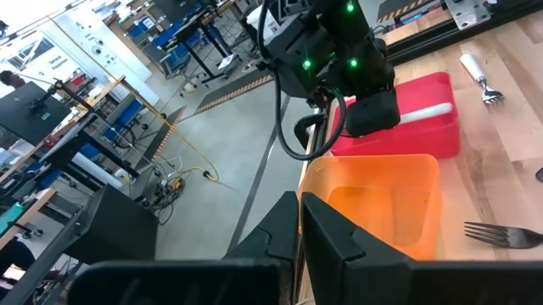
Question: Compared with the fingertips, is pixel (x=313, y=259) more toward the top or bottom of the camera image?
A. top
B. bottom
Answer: B

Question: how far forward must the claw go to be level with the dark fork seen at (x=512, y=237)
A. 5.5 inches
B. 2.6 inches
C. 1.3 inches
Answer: A

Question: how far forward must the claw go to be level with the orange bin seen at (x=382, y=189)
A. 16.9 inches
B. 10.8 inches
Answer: B

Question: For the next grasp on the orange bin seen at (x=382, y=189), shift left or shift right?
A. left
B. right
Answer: B

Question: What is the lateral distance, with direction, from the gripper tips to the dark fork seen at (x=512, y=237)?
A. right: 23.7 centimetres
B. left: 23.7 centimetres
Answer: A

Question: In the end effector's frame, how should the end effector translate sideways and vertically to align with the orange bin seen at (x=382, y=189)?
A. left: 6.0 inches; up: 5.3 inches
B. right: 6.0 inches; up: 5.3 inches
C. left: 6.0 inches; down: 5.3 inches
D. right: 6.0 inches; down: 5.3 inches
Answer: D

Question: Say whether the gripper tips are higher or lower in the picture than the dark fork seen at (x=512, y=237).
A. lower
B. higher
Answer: B

